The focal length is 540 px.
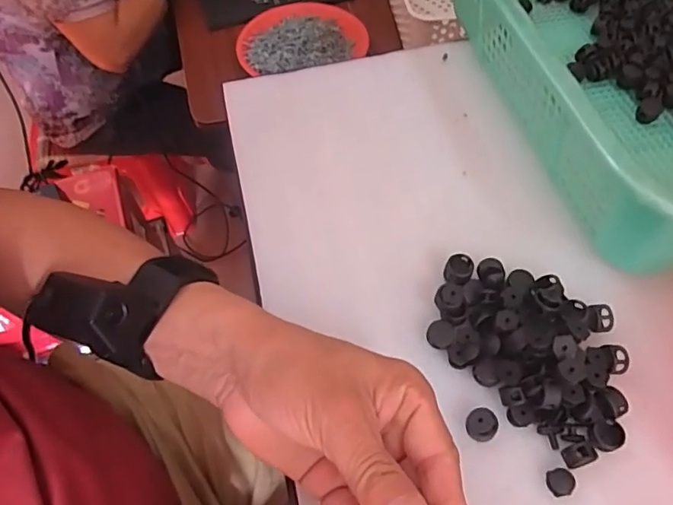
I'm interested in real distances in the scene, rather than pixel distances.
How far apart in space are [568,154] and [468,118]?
0.360ft

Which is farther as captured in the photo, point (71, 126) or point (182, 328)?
point (71, 126)

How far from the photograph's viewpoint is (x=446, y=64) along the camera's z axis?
48.0 cm

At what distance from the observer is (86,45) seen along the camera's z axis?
0.82m

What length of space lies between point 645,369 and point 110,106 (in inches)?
37.80

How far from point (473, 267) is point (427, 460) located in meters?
0.15

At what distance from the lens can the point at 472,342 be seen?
0.32m

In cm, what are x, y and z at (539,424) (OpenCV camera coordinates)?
(11.5, 9.8, 30.6)

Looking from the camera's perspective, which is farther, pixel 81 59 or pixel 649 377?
pixel 81 59

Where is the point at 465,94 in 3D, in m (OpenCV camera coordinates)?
(0.111, -0.135, 0.460)

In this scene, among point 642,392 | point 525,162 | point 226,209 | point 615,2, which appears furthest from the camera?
point 226,209

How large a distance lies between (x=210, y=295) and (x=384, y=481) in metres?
0.13

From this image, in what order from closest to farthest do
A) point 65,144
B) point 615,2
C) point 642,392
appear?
point 642,392
point 615,2
point 65,144

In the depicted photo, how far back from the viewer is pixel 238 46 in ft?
2.71

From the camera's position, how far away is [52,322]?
27.8 centimetres

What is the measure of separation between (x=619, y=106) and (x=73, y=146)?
3.119 ft

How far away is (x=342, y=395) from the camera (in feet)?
0.78

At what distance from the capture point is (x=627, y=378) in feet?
1.04

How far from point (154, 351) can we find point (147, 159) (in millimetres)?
887

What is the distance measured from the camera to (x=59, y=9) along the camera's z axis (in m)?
0.78

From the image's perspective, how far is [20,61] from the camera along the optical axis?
911 millimetres

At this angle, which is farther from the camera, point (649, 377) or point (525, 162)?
point (525, 162)

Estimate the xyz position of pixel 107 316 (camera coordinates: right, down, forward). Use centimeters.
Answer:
(-10.6, 3.0, 25.0)
